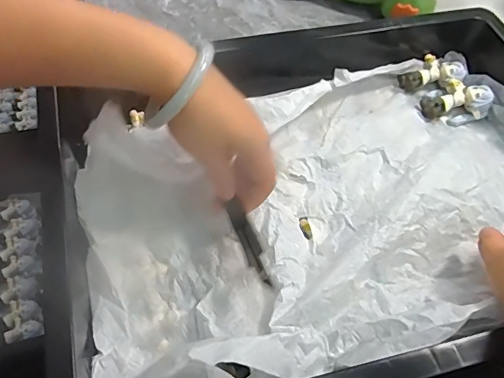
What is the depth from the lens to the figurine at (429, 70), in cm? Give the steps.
Opposite edges: (397, 80), (464, 65)
True size across the view ≈ 7.1 cm
Size in pixels = √((464 - 397)² + (80 - 65)²) = 69 px
Focal length ≈ 420 px
Distance = focal length · true size / size in pixels = 420 · 7.1 / 69 = 43.2 cm
